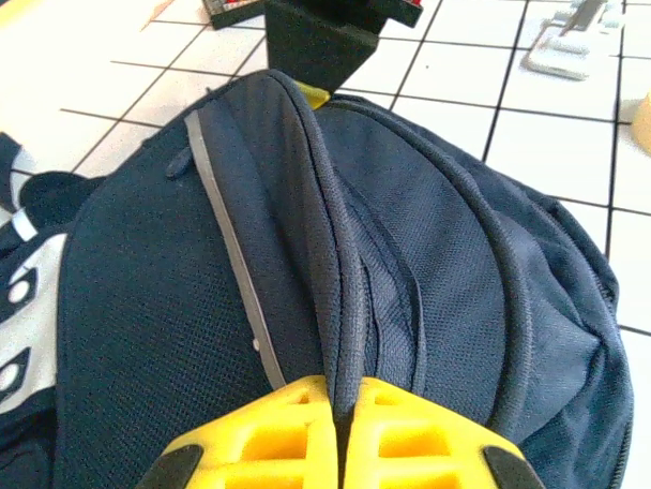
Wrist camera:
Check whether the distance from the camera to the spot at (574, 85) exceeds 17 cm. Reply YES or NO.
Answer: YES
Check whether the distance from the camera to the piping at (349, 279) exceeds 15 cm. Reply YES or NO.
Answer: NO
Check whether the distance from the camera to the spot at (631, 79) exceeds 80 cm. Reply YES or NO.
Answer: NO
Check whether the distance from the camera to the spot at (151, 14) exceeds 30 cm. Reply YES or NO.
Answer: YES
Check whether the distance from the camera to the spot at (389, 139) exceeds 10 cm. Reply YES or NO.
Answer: YES
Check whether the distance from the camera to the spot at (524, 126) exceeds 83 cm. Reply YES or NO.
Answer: NO
